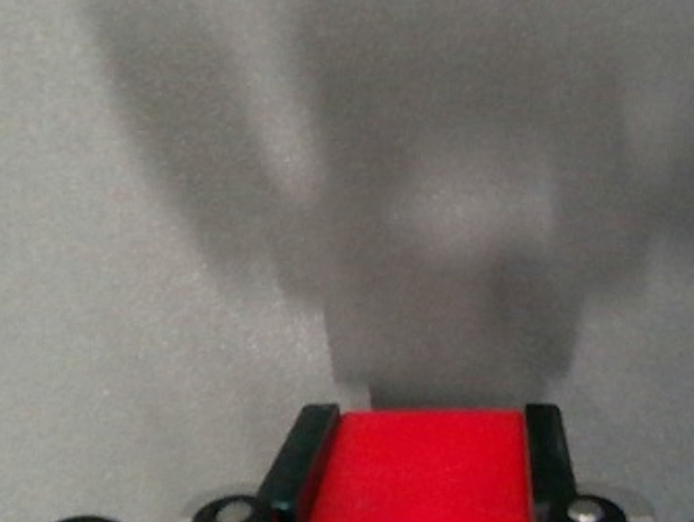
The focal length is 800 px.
Depth estimate for the spot at 317,218, please. (Unit: cm) Leave out the unit.
16.1
distance camera the spot at 158,342
(Unit: cm) Leave out the unit.
17.8
how far away is the spot at 326,125 from the camera in this shot
(Unit: cm) Leave out the unit.
15.2
Find the distance between the spot at 390,286 and the camera. (Unit: cm) Leave out the unit.
16.7
